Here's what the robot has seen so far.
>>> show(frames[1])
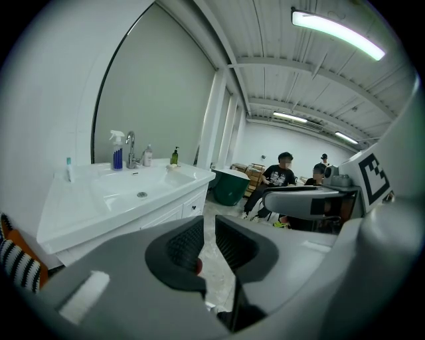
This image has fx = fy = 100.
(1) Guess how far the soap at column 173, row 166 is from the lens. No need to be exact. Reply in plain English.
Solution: 0.8m.
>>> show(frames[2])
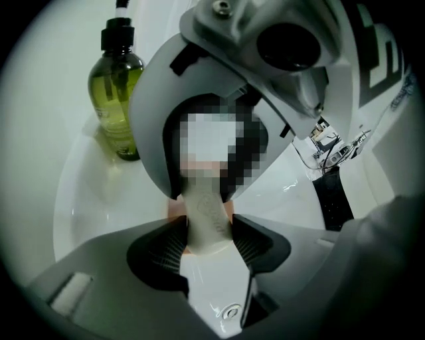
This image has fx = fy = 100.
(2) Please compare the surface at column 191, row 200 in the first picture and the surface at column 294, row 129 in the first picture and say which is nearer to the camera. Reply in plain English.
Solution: The closer one is the surface at column 191, row 200 in the first picture.
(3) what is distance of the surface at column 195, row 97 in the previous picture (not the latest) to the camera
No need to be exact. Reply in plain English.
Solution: Close to 1.3m.
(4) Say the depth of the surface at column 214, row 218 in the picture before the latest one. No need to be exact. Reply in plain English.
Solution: Depth: 1.4m.
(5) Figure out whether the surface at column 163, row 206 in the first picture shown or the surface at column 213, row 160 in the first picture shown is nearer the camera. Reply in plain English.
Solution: Looks like the surface at column 163, row 206 in the first picture shown.
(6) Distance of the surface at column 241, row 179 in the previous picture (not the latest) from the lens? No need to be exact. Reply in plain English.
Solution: I'd estimate 1.6m.
